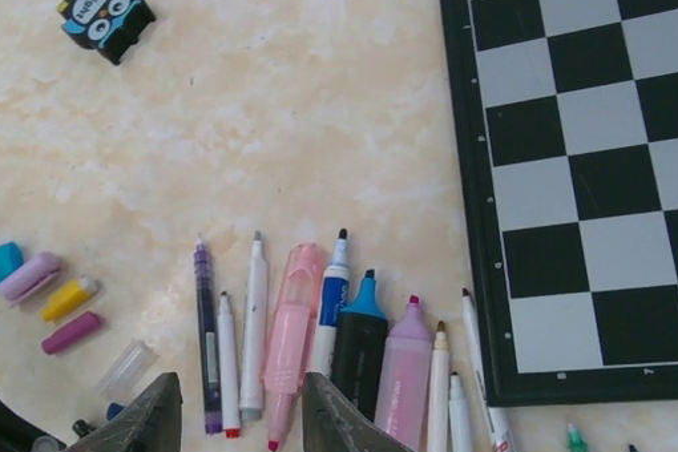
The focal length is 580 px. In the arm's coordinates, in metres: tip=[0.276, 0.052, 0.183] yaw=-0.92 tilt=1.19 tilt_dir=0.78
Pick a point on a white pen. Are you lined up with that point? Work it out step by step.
White pen: pixel (251, 395)
Where the gripper would land if lowered straight down: (346, 436)
Offset right in the image ≈ -0.049 m
Offset up in the image ≈ 0.023 m
Image right, in the arm's axes = (cos(yaw), sin(yaw)) = (cos(-0.92), sin(-0.92)) = (0.606, -0.796)
Image up, in the arm's axes = (-sin(yaw), cos(yaw)) = (0.796, 0.606)
Move = offset right × image right + offset up × image up = -0.049 × (0.606, -0.796) + 0.023 × (0.796, 0.606) = (-0.011, 0.053) m
Goal = tip + move = (0.276, 0.052) + (-0.011, 0.053) = (0.265, 0.105) m
Distance to move = √((-0.011)² + 0.053²) = 0.054 m
Lined up (within 0.02 m)? 0.054 ≥ 0.02, so no
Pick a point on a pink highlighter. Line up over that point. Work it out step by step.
Pink highlighter: pixel (298, 295)
Where the gripper would land if lowered straight down: (346, 436)
Offset right in the image ≈ -0.022 m
Offset up in the image ≈ 0.077 m
Image right, in the arm's axes = (cos(yaw), sin(yaw)) = (cos(-0.92), sin(-0.92)) = (0.606, -0.796)
Image up, in the arm's axes = (-sin(yaw), cos(yaw)) = (0.796, 0.606)
Move = offset right × image right + offset up × image up = -0.022 × (0.606, -0.796) + 0.077 × (0.796, 0.606) = (0.048, 0.064) m
Goal = tip + move = (0.276, 0.052) + (0.048, 0.064) = (0.324, 0.116) m
Distance to move = √(0.048² + 0.064²) = 0.080 m
Lined up before the move (within 0.02 m)? 0.080 ≥ 0.02, so no
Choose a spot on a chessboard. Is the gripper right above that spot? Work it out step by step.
Chessboard: pixel (636, 88)
Where the gripper would land if lowered straight down: (346, 436)
Offset right in the image ≈ 0.158 m
Offset up in the image ≈ 0.164 m
Image right, in the arm's axes = (cos(yaw), sin(yaw)) = (cos(-0.92), sin(-0.92)) = (0.606, -0.796)
Image up, in the arm's axes = (-sin(yaw), cos(yaw)) = (0.796, 0.606)
Move = offset right × image right + offset up × image up = 0.158 × (0.606, -0.796) + 0.164 × (0.796, 0.606) = (0.226, -0.026) m
Goal = tip + move = (0.276, 0.052) + (0.226, -0.026) = (0.502, 0.026) m
Distance to move = √(0.226² + (-0.026)²) = 0.227 m
Lined up (within 0.02 m)? 0.227 ≥ 0.02, so no
